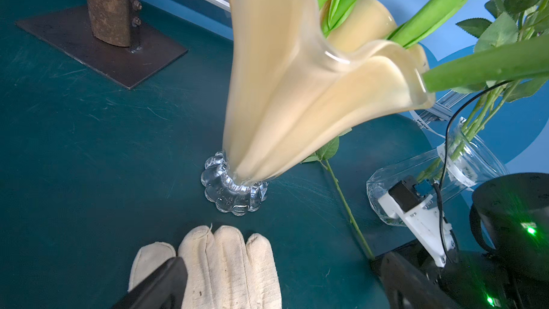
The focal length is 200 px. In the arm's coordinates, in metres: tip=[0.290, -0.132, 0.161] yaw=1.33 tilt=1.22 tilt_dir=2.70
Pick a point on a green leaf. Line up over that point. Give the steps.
Green leaf: at (500, 34)
Where the gripper would land: (215, 289)
Gap right in the image ≈ 0.212 m
Gap up in the image ≈ 0.206 m
Image right, in the arm's axes = (cos(yaw), sin(yaw)) = (cos(1.33), sin(1.33)) = (0.238, 0.971)
Image up, in the arm's axes = (-sin(yaw), cos(yaw)) = (-0.971, 0.238)
Move = gap right × image right + gap up × image up = 0.212 × (0.238, 0.971) + 0.206 × (-0.971, 0.238) = (-0.150, 0.255) m
Target = tip + move = (0.290, -0.132) + (-0.150, 0.255) = (0.140, 0.123) m
Length of the move = √((-0.150)² + 0.255²) = 0.296 m
Lined up to begin with (within 0.02 m)? 0.296 ≥ 0.02, so no
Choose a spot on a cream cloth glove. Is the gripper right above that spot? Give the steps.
Cream cloth glove: at (233, 280)
Where the gripper would land: (215, 289)
Gap right in the image ≈ 0.016 m
Gap up in the image ≈ 0.007 m
Image right, in the arm's axes = (cos(yaw), sin(yaw)) = (cos(1.33), sin(1.33)) = (0.238, 0.971)
Image up, in the arm's axes = (-sin(yaw), cos(yaw)) = (-0.971, 0.238)
Move = gap right × image right + gap up × image up = 0.016 × (0.238, 0.971) + 0.007 × (-0.971, 0.238) = (-0.003, 0.017) m
Target = tip + move = (0.290, -0.132) + (-0.003, 0.017) = (0.287, -0.115) m
Length of the move = √((-0.003)² + 0.017²) = 0.017 m
Lined up (within 0.02 m)? 0.017 < 0.02, so yes
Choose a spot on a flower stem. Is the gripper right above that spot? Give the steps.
Flower stem: at (328, 166)
Where the gripper would land: (215, 289)
Gap right in the image ≈ 0.165 m
Gap up in the image ≈ 0.179 m
Image right, in the arm's axes = (cos(yaw), sin(yaw)) = (cos(1.33), sin(1.33)) = (0.238, 0.971)
Image up, in the arm's axes = (-sin(yaw), cos(yaw)) = (-0.971, 0.238)
Move = gap right × image right + gap up × image up = 0.165 × (0.238, 0.971) + 0.179 × (-0.971, 0.238) = (-0.135, 0.203) m
Target = tip + move = (0.290, -0.132) + (-0.135, 0.203) = (0.155, 0.071) m
Length of the move = √((-0.135)² + 0.203²) = 0.244 m
Lined up (within 0.02 m)? 0.244 ≥ 0.02, so no
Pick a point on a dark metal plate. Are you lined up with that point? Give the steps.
Dark metal plate: at (63, 28)
Where the gripper would land: (215, 289)
Gap right in the image ≈ -0.251 m
Gap up in the image ≈ 0.254 m
Image right, in the arm's axes = (cos(yaw), sin(yaw)) = (cos(1.33), sin(1.33)) = (0.238, 0.971)
Image up, in the arm's axes = (-sin(yaw), cos(yaw)) = (-0.971, 0.238)
Move = gap right × image right + gap up × image up = -0.251 × (0.238, 0.971) + 0.254 × (-0.971, 0.238) = (-0.306, -0.183) m
Target = tip + move = (0.290, -0.132) + (-0.306, -0.183) = (-0.016, -0.315) m
Length of the move = √((-0.306)² + (-0.183)²) = 0.357 m
Lined up (within 0.02 m)? 0.357 ≥ 0.02, so no
